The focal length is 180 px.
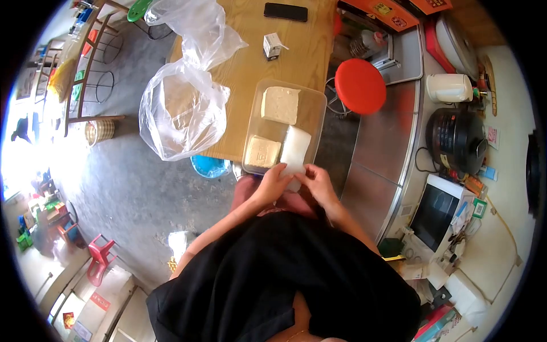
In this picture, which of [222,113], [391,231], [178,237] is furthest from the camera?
[178,237]

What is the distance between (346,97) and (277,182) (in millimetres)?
661

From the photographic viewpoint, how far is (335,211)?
1.288 ft

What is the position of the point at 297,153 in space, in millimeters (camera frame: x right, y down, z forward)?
(78, -61, 515)

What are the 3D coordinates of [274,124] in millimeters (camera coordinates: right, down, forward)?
(8, -165, 573)

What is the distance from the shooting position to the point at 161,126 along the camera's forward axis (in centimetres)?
45.0

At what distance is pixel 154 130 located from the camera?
0.332m

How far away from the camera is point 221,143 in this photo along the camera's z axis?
1.930ft

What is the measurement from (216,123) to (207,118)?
0.055 meters

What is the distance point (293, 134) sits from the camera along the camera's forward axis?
51.2cm

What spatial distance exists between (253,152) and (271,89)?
0.202 m

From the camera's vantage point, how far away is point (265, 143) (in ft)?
1.784

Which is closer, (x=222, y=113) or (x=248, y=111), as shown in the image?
(x=222, y=113)

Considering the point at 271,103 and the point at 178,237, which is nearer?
the point at 271,103

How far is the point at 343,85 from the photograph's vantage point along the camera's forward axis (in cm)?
75.1

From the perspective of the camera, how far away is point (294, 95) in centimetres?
46.7

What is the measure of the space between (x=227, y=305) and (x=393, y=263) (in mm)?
782

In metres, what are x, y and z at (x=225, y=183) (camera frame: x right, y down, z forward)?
(-0.373, 0.075, 1.387)

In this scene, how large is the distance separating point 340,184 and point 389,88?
920 millimetres

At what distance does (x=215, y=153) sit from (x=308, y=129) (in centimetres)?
33.5

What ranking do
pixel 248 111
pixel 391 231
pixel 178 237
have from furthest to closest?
pixel 178 237 > pixel 391 231 > pixel 248 111

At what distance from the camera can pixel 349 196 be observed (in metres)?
1.179
